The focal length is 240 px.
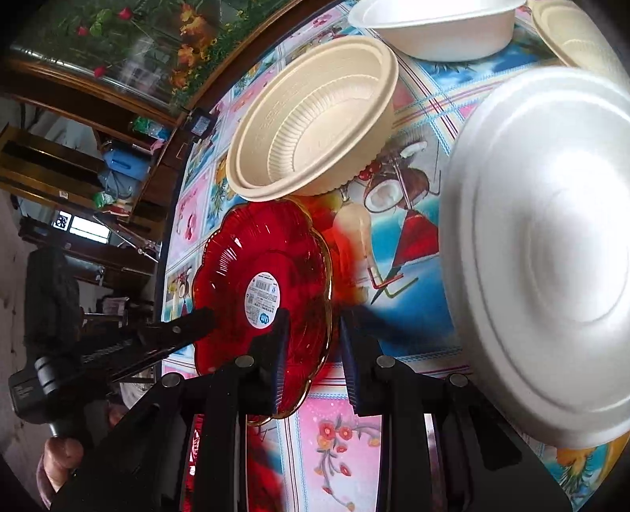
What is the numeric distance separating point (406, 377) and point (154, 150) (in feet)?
5.26

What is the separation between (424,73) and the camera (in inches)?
5.11

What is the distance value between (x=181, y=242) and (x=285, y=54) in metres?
0.35

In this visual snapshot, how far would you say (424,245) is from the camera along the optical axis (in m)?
0.11

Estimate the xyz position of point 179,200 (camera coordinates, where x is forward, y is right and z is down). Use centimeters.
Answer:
(41.4, -26.3, -10.9)

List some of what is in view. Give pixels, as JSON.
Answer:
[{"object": "white foam plate", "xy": [542, 276]}]

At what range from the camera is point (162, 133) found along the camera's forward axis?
3.470 feet

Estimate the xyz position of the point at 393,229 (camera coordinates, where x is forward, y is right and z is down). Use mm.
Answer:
(126, 42, -14)

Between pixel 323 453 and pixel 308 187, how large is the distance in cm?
16.0

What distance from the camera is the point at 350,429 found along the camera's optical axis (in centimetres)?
10.9

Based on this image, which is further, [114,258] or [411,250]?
[114,258]

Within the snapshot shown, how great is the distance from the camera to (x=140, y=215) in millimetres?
1645

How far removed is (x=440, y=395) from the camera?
0.06m

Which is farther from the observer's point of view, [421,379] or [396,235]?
[396,235]

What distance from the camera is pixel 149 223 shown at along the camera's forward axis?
5.739ft

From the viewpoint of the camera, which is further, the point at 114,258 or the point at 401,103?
the point at 114,258

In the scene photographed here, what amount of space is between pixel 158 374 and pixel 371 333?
0.39m

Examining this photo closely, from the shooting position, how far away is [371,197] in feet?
0.46
